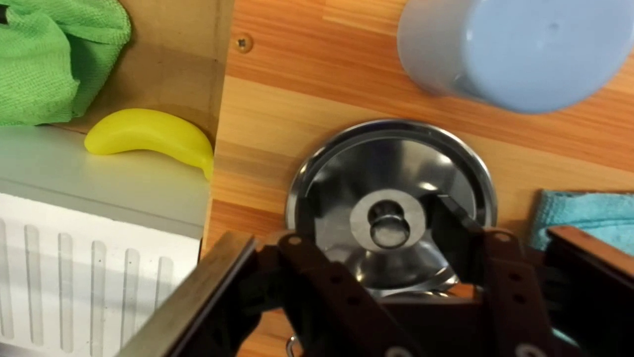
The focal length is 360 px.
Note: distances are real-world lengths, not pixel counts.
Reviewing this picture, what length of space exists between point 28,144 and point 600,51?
1.029ft

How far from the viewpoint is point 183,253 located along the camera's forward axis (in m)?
0.195

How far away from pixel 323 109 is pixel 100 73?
182mm

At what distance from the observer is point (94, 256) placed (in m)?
0.199

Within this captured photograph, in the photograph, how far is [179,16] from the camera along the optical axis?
0.802 feet

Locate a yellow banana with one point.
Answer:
(148, 131)

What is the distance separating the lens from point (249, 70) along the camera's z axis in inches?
6.29

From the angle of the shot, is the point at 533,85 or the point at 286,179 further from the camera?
the point at 286,179

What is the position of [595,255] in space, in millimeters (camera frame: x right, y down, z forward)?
(78, 21, 102)

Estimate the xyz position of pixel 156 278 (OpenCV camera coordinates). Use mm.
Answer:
(-89, 55, 201)

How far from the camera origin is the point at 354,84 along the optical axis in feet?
0.519

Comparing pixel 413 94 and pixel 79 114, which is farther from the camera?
pixel 79 114

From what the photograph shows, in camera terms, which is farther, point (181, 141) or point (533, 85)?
point (181, 141)

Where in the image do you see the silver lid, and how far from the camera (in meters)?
(391,164), 0.164 meters

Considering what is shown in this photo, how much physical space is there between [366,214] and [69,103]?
214mm

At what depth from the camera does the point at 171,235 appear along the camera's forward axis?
19.2 cm

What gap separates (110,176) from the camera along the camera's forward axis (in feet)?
0.768

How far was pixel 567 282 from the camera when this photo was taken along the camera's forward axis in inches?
4.17

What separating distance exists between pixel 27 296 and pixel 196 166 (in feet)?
0.411
